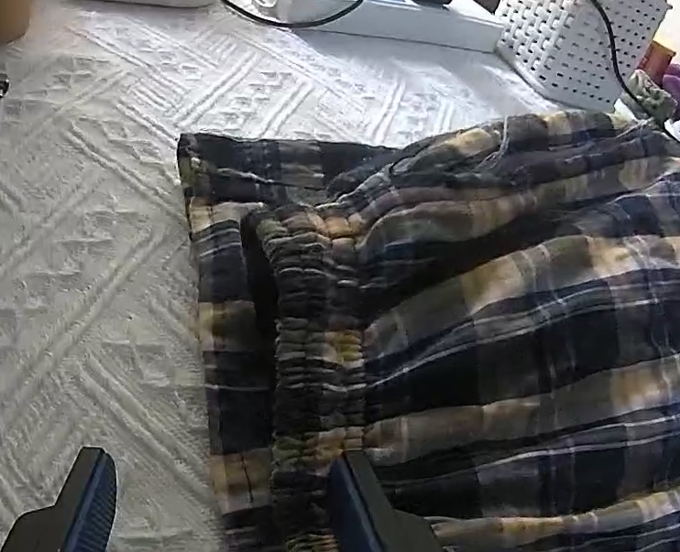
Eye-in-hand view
Measured from the camera, the white textured cover @ (42, 231) is 0.161 m away.
Of the white basket @ (574, 20) and pixel (307, 238), nearest the camera position is pixel (307, 238).
As the crow flies, the white basket @ (574, 20) to the white textured cover @ (42, 231) is 0.366 m.
In this image, the depth of pixel (245, 502) is roughly 0.123 m.
Measured from the camera, pixel (512, 466) is 0.128 m away.
